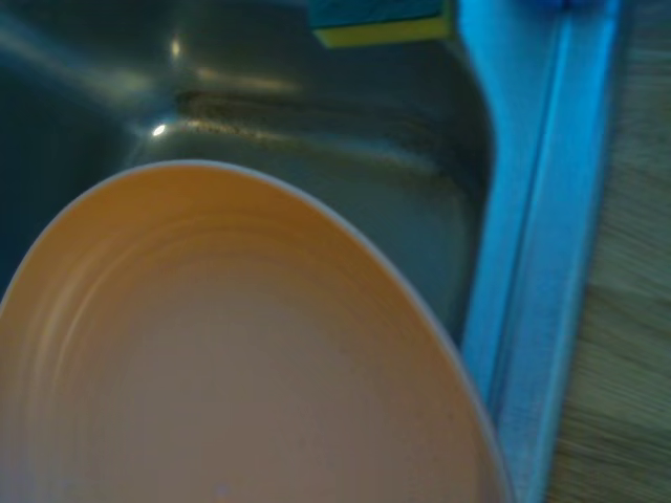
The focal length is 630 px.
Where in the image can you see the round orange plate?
[232, 355]

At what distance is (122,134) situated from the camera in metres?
0.545
